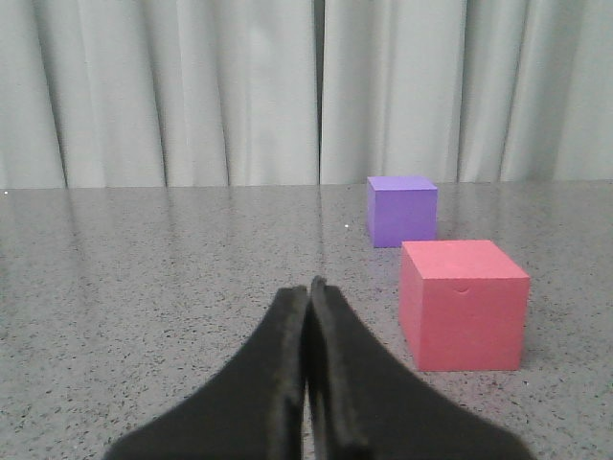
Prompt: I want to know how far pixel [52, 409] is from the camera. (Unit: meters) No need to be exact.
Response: 0.26

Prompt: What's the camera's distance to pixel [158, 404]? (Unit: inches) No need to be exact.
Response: 10

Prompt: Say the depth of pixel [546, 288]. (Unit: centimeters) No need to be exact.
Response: 38

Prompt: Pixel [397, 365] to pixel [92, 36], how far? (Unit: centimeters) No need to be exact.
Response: 72

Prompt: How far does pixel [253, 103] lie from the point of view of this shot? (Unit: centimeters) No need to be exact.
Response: 71

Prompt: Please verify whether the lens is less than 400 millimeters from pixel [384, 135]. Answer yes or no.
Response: No.

